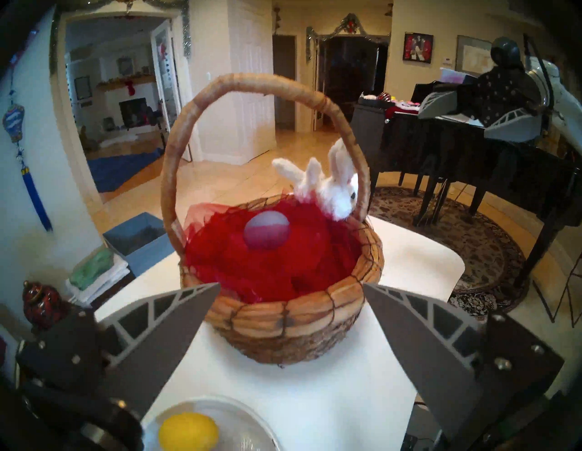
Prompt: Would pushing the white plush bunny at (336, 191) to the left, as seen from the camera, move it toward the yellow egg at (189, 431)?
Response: Yes

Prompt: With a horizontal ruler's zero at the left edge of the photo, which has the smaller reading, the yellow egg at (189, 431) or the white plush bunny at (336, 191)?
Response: The yellow egg

